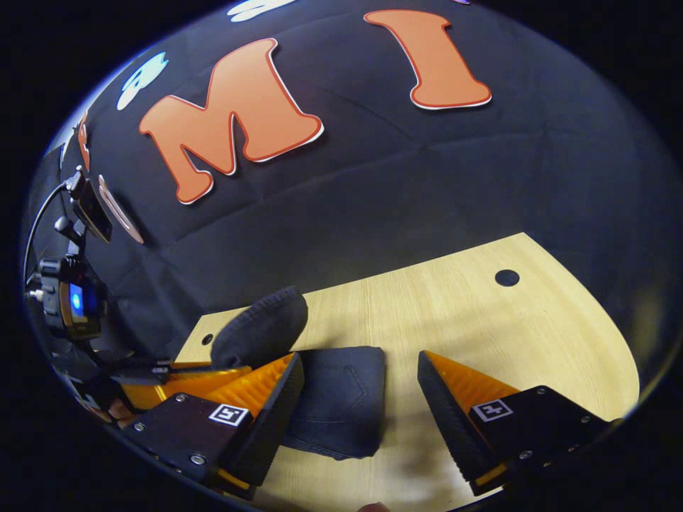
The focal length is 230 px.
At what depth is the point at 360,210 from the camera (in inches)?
17.41

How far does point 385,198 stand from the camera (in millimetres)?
425

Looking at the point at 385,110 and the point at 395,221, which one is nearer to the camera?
the point at 385,110

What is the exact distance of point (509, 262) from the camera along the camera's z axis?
1.438ft

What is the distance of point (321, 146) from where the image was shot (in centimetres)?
35.1

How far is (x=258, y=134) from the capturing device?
327mm

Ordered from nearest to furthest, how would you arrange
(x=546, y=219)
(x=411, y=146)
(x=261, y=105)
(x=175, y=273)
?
1. (x=261, y=105)
2. (x=411, y=146)
3. (x=546, y=219)
4. (x=175, y=273)

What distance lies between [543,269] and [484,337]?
0.257 m

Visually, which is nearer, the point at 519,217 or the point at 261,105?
the point at 261,105

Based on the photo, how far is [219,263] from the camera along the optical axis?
550 millimetres

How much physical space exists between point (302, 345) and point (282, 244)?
0.841 ft

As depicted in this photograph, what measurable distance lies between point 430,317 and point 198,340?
695 millimetres

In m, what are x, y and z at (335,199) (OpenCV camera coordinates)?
(-0.012, -0.123, 0.425)

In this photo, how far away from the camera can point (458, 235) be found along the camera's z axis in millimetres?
491

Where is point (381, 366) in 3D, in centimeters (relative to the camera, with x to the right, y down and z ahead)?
(6.0, 19.3, 30.9)

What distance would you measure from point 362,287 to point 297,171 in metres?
0.347

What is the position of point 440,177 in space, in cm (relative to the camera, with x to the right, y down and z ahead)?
(19.1, -17.7, 39.3)

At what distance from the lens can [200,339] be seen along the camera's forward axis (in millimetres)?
593

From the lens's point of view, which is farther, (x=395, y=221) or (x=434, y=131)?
(x=395, y=221)

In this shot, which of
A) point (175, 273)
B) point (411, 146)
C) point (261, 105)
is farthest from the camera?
point (175, 273)

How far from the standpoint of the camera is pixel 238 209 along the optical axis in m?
0.438

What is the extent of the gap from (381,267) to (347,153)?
31.4 centimetres

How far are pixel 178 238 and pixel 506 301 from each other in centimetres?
78.8
